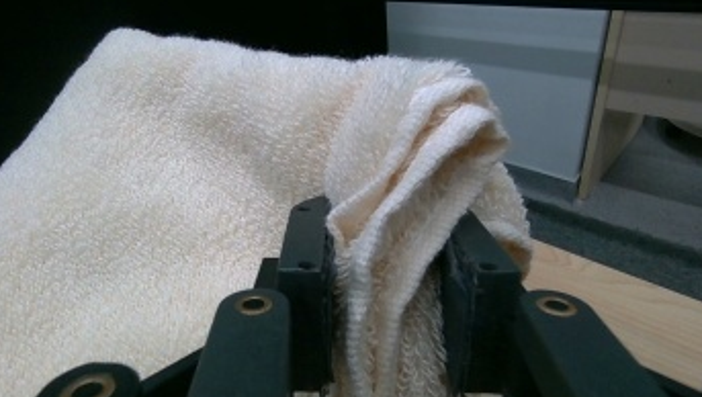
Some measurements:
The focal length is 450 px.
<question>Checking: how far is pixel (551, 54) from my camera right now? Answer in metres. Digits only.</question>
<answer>1.264</answer>
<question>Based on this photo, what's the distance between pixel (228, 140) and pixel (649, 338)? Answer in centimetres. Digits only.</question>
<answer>39.9</answer>
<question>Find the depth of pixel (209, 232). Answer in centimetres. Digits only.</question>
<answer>12.6</answer>
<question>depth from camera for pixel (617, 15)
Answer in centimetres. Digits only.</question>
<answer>113.4</answer>
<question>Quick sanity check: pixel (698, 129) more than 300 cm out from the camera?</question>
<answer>No.</answer>
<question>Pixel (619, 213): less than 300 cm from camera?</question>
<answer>Yes.</answer>
